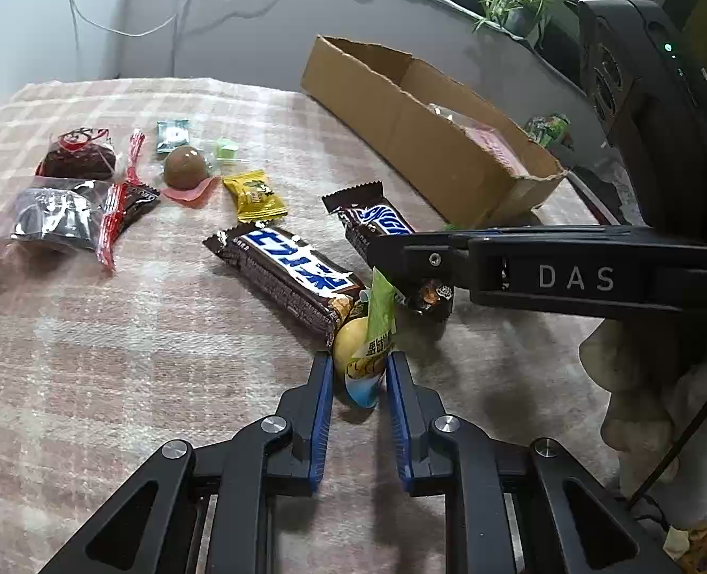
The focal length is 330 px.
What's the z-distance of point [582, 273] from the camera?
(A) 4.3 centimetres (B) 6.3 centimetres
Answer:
(B) 6.3 centimetres
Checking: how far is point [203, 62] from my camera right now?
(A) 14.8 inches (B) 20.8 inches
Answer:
(B) 20.8 inches
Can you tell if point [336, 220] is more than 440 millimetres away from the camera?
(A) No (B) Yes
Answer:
(A) No
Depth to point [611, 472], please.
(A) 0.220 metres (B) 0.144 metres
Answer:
(B) 0.144 metres
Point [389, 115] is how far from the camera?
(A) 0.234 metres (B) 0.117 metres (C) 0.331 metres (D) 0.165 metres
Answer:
(A) 0.234 metres
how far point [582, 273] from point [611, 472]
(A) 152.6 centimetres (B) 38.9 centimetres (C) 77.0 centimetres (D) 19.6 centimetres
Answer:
(D) 19.6 centimetres
